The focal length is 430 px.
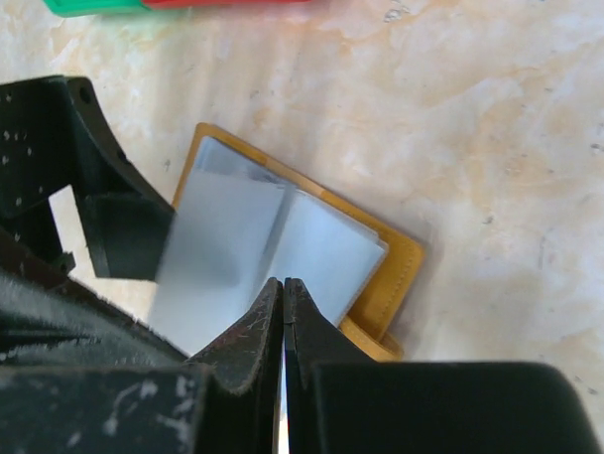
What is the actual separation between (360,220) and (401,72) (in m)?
0.07

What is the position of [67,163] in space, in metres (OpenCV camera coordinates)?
(-0.110, -0.030, 0.198)

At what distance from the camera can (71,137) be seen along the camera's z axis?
0.633ft

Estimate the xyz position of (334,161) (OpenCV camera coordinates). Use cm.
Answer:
(1.6, -3.2, 21.1)

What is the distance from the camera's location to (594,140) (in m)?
0.15

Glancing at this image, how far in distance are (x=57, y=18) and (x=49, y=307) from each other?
355 mm

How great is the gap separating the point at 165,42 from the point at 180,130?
6.5cm

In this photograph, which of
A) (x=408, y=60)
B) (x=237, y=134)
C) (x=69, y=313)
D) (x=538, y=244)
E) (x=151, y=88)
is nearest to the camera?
(x=69, y=313)

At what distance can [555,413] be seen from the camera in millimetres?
32

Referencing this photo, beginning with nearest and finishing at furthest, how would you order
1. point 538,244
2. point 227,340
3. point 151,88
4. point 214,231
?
point 227,340
point 538,244
point 214,231
point 151,88

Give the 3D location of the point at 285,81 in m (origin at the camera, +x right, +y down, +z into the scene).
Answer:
(-0.009, -0.077, 0.229)

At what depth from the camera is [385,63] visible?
195 millimetres

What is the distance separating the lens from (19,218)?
178mm

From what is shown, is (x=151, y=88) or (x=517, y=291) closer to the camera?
(x=517, y=291)

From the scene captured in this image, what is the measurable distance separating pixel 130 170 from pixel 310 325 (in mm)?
145

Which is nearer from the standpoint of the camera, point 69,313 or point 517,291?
point 69,313

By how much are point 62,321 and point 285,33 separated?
0.18m

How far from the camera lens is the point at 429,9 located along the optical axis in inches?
7.20

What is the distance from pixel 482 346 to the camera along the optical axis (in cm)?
17.1

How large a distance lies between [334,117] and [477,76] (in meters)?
0.07

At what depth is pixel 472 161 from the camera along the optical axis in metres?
0.17

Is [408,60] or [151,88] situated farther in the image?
[151,88]

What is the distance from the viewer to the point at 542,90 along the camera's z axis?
6.23 inches
